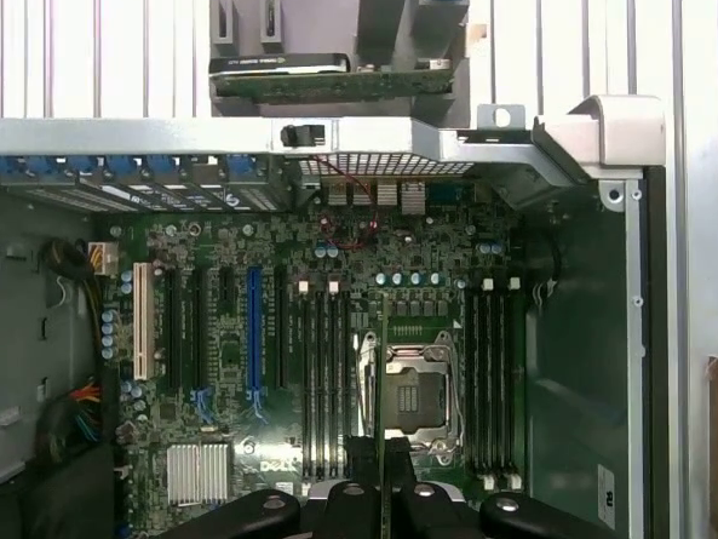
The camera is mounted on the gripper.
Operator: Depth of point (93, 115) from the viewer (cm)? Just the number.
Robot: 37.8
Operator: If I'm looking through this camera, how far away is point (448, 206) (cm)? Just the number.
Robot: 36.9
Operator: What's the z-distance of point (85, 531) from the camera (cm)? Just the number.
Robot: 29.5
